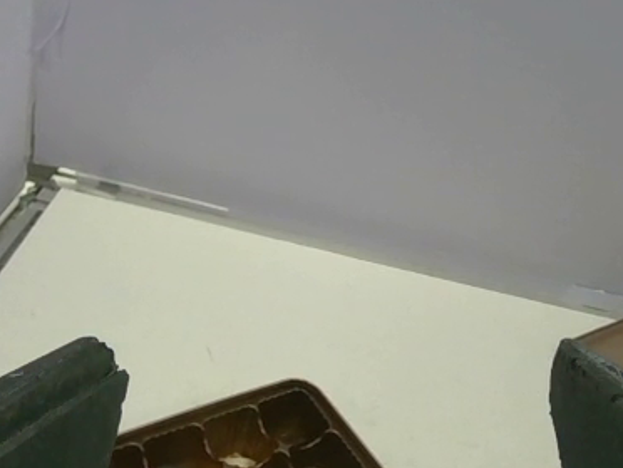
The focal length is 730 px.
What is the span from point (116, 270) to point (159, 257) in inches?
1.90

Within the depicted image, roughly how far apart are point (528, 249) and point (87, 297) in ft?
1.542

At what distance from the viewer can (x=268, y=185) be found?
789 mm

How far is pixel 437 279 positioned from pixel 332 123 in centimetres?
20.3

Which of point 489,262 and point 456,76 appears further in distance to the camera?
point 489,262

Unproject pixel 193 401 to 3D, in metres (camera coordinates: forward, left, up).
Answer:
(0.569, 0.092, -0.132)

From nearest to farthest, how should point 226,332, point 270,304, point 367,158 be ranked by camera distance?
point 226,332
point 270,304
point 367,158

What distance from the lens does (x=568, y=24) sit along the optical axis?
67.2 centimetres

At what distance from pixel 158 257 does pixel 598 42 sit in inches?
18.38

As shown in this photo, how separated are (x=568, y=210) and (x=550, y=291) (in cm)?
9.9

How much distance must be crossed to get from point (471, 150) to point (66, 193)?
41.9 centimetres

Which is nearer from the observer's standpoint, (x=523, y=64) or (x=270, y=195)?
(x=523, y=64)

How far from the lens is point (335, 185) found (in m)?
0.782

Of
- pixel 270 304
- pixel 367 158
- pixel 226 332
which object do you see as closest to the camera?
pixel 226 332

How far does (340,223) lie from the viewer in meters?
0.807

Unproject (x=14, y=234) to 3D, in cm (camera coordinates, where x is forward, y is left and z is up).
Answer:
(69.9, 27.9, -0.1)

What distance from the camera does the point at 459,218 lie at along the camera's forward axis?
2.594 feet

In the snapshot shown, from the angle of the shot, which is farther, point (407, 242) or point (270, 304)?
point (407, 242)

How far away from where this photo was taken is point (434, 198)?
0.782 metres

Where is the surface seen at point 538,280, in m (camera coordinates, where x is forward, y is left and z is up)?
(0.821, -0.263, -0.054)

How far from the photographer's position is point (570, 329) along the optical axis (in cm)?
76.4

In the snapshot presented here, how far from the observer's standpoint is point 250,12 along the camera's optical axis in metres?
0.693

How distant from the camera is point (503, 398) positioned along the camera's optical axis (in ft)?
2.130
